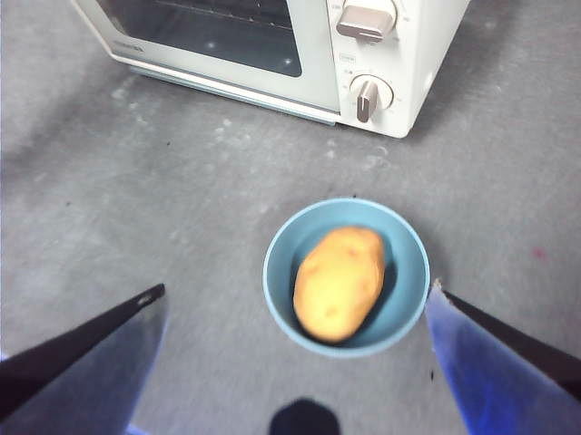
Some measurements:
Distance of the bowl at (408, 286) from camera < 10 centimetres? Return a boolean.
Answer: False
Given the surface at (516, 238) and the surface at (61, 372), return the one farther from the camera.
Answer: The surface at (516, 238)
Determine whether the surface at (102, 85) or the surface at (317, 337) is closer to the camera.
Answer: The surface at (317, 337)
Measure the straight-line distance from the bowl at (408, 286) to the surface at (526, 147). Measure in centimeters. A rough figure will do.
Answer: Approx. 18 centimetres
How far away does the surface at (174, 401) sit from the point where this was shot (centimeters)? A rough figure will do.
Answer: Approx. 33 centimetres
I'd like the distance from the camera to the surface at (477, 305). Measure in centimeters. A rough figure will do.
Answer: Approx. 33 centimetres
